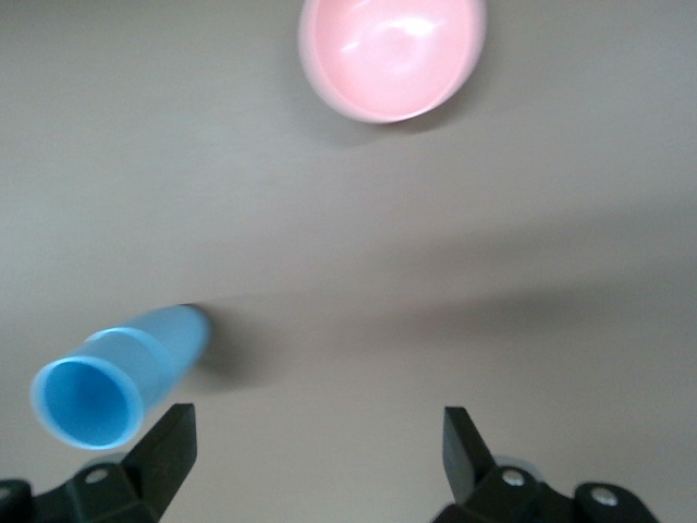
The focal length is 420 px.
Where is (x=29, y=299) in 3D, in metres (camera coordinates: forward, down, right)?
(0.473, 0.041, -0.364)

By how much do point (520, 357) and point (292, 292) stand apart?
0.24m

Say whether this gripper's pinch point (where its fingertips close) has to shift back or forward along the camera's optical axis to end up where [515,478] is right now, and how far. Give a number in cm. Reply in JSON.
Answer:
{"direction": "back", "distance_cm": 6.1}

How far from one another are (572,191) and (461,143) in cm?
11.1

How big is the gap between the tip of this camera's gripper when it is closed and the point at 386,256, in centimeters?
26.6

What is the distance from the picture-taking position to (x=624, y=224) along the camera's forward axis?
387mm

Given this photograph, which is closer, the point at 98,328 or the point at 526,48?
the point at 526,48

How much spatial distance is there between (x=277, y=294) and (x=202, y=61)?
0.24 meters

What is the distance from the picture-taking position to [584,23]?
1.176ft

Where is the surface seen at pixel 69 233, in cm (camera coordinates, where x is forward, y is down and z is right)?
(45.2, -3.2, -30.5)

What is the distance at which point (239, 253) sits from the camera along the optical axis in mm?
435

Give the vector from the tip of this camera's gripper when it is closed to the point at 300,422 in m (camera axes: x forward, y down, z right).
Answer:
(0.301, 0.116, -0.046)

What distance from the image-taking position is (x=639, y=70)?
0.36 metres

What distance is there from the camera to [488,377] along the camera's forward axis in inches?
16.94

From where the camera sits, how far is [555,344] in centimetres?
41.6

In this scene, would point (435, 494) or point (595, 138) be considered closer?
point (595, 138)

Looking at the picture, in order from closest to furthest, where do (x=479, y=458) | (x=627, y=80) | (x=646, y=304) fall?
1. (x=479, y=458)
2. (x=627, y=80)
3. (x=646, y=304)

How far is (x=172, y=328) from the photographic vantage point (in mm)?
394

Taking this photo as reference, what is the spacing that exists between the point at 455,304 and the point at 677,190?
22.3 cm

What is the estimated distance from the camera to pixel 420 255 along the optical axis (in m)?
0.41

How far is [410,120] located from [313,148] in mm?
95

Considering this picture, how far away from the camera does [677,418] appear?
41.7cm

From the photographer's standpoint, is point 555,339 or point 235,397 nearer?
point 555,339

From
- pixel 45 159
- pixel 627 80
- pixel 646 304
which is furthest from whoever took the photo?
pixel 45 159

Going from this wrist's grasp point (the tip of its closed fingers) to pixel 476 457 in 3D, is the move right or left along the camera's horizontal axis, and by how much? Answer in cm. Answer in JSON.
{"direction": "right", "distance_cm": 4.5}

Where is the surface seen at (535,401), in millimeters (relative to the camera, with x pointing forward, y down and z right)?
(430, 142, 189)

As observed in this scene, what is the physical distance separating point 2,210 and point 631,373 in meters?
0.68
